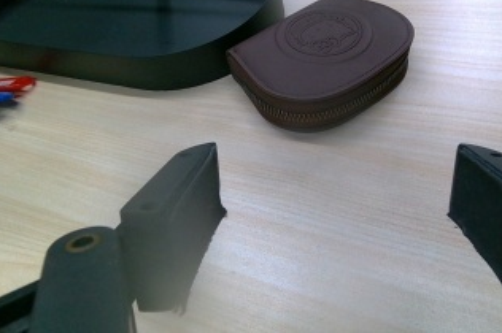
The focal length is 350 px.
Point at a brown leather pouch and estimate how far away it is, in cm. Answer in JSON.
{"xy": [323, 64], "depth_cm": 19.4}
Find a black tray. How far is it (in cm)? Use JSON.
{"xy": [123, 19], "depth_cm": 29.9}
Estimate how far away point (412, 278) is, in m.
0.145
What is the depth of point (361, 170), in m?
0.181
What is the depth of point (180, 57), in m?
0.218
